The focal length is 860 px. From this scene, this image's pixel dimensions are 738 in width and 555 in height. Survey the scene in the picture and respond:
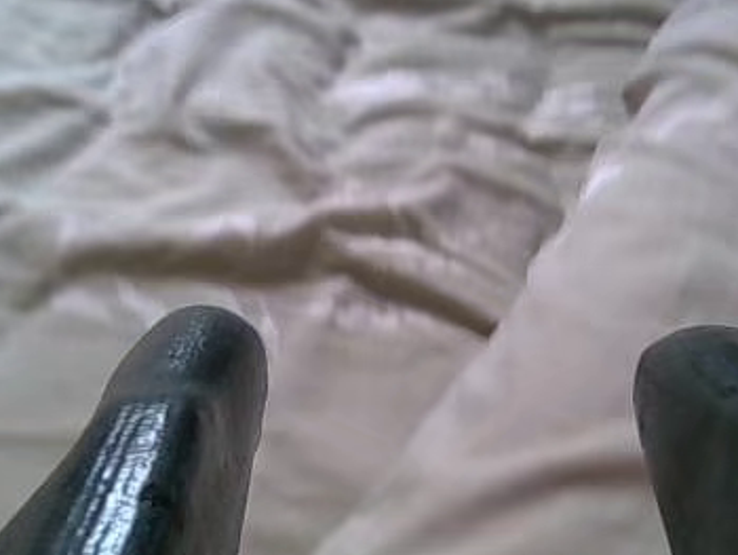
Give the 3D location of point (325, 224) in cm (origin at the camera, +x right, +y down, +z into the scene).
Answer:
(-2.3, -2.8, 45.5)

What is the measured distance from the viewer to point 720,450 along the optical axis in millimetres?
82

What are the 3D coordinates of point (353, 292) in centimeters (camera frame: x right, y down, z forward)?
(-0.8, 0.7, 43.0)

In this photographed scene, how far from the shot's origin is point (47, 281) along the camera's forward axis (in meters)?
0.412

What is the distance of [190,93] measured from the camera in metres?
0.532

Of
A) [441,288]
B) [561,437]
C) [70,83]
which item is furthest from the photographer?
[70,83]

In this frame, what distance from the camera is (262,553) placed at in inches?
12.72

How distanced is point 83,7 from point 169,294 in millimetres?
272

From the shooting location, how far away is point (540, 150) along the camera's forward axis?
54.2 cm

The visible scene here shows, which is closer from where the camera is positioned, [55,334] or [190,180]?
[55,334]

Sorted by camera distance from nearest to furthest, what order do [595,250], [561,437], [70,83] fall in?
[561,437] < [595,250] < [70,83]

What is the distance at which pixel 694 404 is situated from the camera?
0.289ft

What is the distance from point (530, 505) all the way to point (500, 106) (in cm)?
37.9

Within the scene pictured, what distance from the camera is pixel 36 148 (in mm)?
479

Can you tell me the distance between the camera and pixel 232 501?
8.7cm

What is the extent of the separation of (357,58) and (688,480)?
529 millimetres

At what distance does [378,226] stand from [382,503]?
0.218 m

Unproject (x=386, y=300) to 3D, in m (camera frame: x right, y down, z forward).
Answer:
(0.009, 0.012, 0.428)

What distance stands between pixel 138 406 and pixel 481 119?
1.651ft

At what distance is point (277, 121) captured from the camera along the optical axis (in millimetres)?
523

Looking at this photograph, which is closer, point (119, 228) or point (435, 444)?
point (435, 444)

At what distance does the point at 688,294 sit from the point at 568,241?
0.085m

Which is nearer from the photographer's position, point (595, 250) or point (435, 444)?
point (435, 444)
